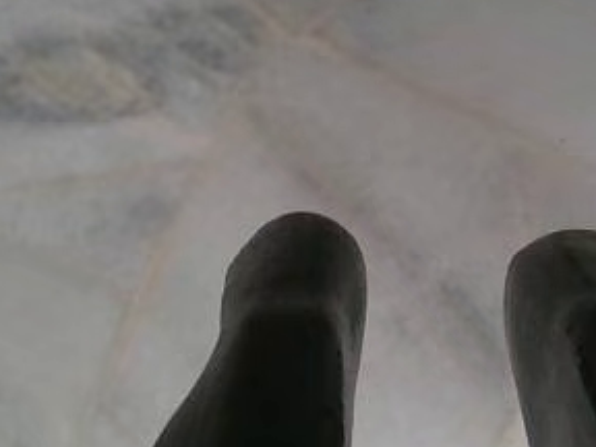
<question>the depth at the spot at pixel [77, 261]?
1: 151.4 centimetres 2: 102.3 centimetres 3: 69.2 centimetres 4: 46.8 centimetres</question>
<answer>3</answer>
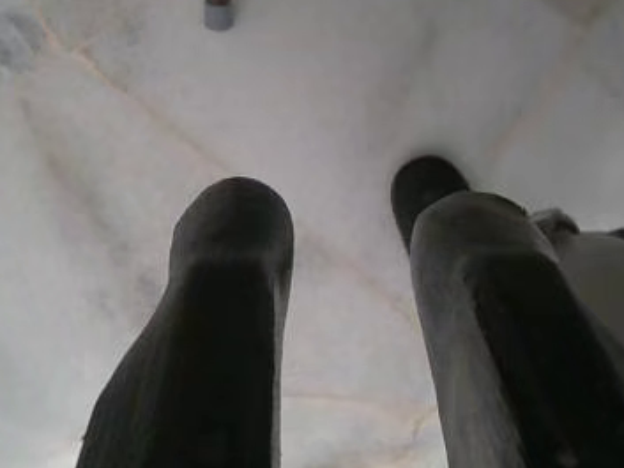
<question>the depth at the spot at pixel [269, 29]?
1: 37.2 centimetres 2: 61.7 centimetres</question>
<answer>2</answer>
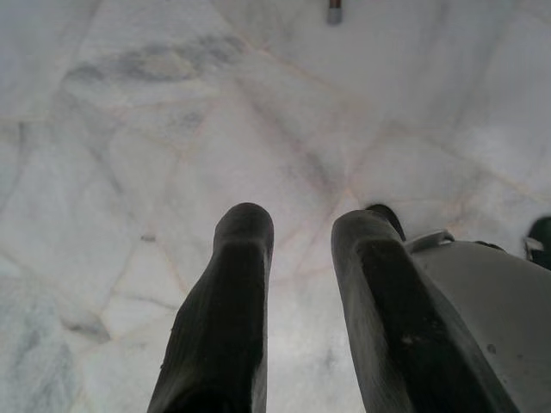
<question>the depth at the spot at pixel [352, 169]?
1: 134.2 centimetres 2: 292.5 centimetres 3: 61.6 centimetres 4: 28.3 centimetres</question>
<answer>3</answer>
